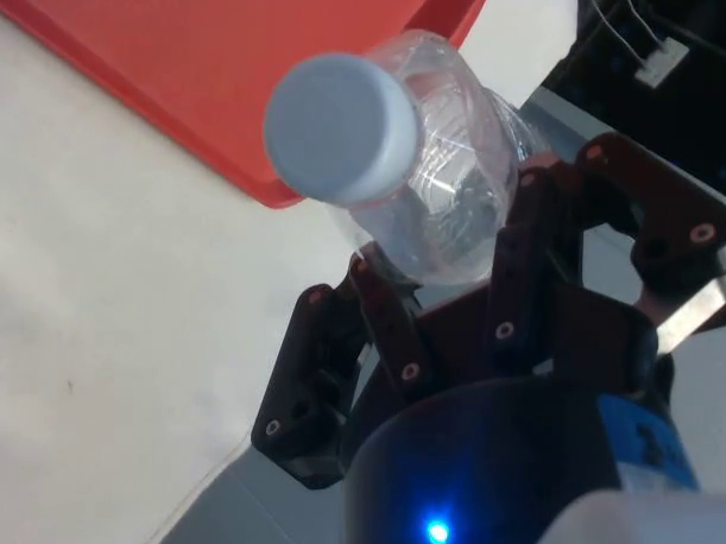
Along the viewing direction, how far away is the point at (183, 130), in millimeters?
409

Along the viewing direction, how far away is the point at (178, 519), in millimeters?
737

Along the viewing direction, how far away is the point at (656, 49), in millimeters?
2098

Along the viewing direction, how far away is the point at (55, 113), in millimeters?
355

